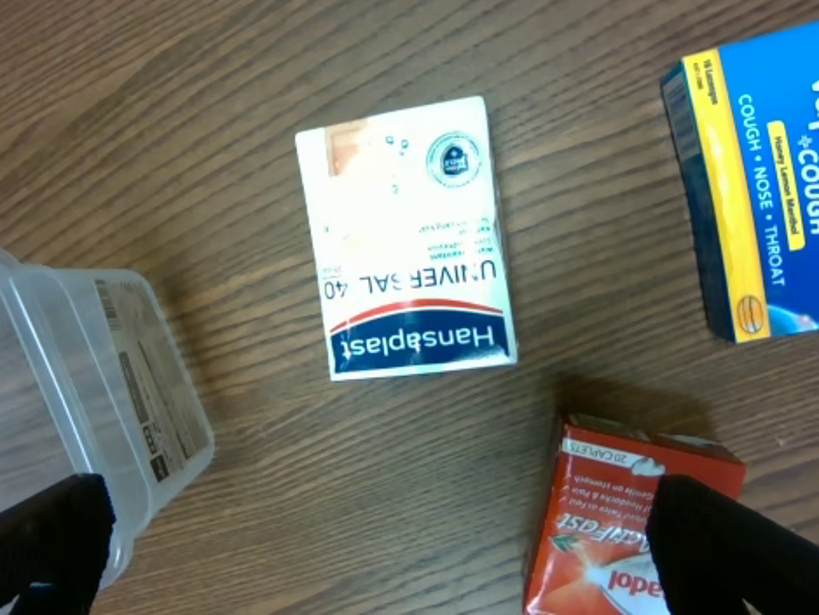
Input: Measure the gap from the fingertips to the red box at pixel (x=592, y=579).
Output: Approximately 7.3 inches.
